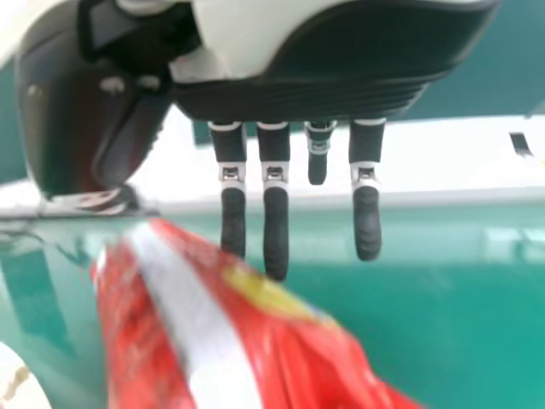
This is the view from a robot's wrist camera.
The spot at pixel (492, 112): less than 30 centimeters from camera?
(a) No (b) Yes
Answer: a
